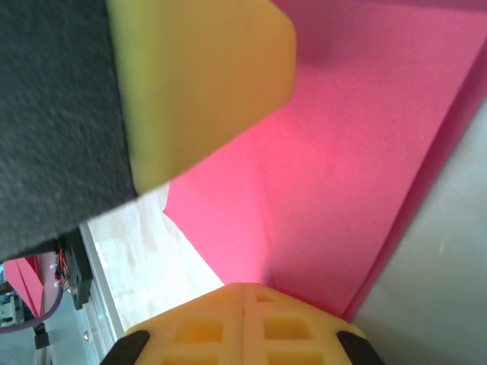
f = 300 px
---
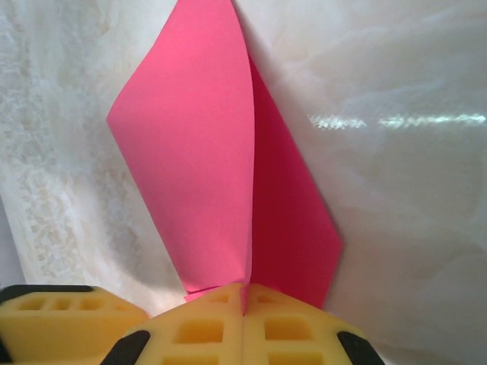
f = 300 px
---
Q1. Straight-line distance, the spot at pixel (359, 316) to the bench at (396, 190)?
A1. They're about 3.9 cm apart.

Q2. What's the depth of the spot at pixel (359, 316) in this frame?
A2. Looks like 8.5 cm.

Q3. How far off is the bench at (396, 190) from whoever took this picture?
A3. Somewhere near 7.1 cm.

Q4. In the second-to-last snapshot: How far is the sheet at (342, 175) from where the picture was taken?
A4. I'd say 7.2 cm.

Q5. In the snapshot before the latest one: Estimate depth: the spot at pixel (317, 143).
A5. 7.5 cm or so.

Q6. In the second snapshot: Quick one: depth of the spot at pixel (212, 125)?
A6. Looks like 10.5 cm.

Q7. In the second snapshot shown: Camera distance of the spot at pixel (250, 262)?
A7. Approximately 10.8 cm.

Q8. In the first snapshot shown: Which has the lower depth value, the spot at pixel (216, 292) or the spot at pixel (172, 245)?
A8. The spot at pixel (216, 292) is closer.

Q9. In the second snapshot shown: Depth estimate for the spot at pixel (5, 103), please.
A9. Its depth is about 30.8 cm.

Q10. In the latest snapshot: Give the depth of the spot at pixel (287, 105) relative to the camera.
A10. Close to 8.5 cm.

